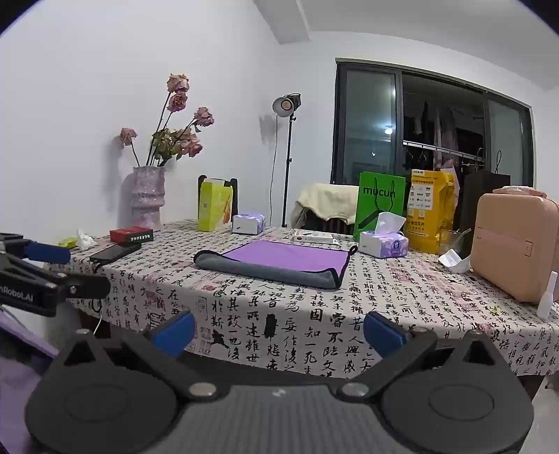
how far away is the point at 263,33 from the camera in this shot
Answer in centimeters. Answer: roughly 168.5 cm
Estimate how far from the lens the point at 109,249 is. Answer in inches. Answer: roughly 21.8 in
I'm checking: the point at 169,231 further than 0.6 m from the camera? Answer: yes
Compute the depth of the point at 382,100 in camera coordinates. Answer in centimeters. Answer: roughly 210.6 cm
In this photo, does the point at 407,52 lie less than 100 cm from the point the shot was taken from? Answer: no
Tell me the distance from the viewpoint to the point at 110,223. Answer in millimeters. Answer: roughly 779 mm
